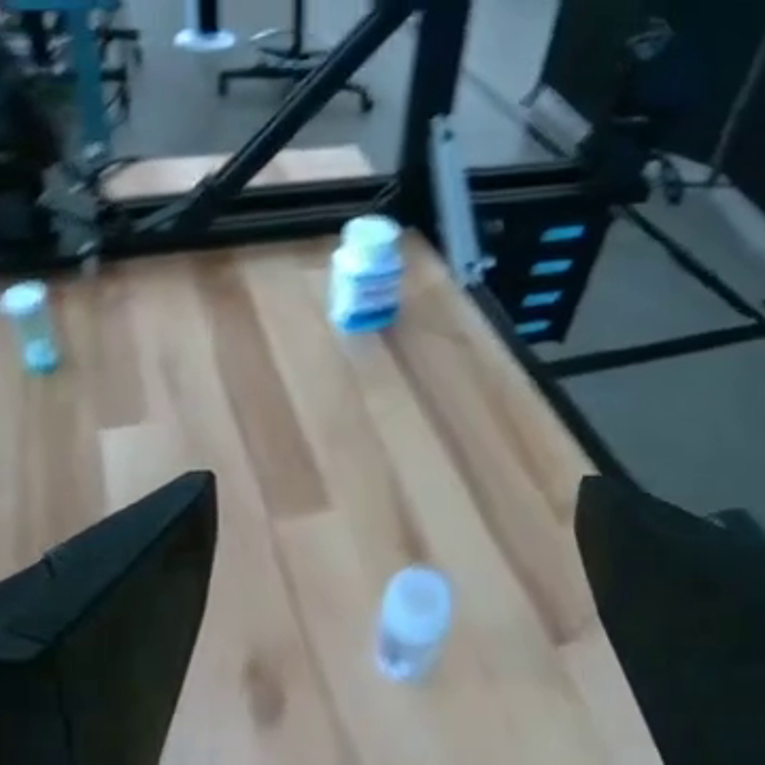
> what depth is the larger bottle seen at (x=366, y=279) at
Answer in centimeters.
52.1
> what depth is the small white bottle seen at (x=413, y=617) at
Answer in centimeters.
31.8
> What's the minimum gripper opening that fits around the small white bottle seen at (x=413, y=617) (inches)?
1.3
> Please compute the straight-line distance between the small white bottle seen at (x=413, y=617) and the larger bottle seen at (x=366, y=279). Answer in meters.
0.278
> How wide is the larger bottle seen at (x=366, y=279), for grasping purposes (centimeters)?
5.4
